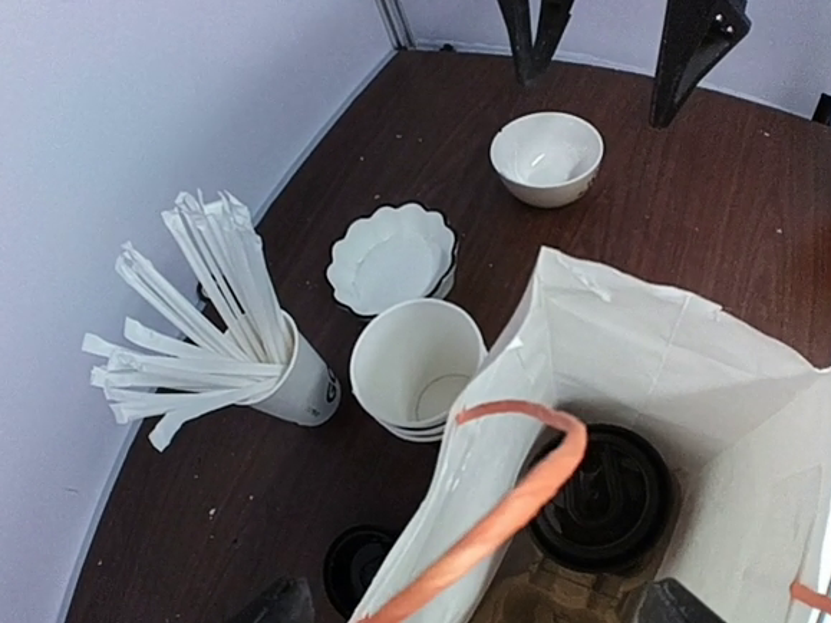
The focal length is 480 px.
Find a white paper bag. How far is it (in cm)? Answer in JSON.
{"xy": [604, 345], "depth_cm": 20.2}
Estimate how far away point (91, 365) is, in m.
0.456
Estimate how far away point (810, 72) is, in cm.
48.1
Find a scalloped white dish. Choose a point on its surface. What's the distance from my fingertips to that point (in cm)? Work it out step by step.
Where the fingertips would meet: at (477, 609), depth ≈ 9.3 cm
Scalloped white dish: at (393, 257), depth ≈ 50.8 cm
Ahead = object depth − fingertip depth = 50.8 − 9.3 = 41.5 cm
Right of the fingertips ≈ -8.6 cm
Down from the fingertips ≈ -16.3 cm
Total distance = √(ahead² + right² + down²) = √(41.5² + (-8.6)² + (-16.3)²) = 45.4 cm
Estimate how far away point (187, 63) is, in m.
0.434
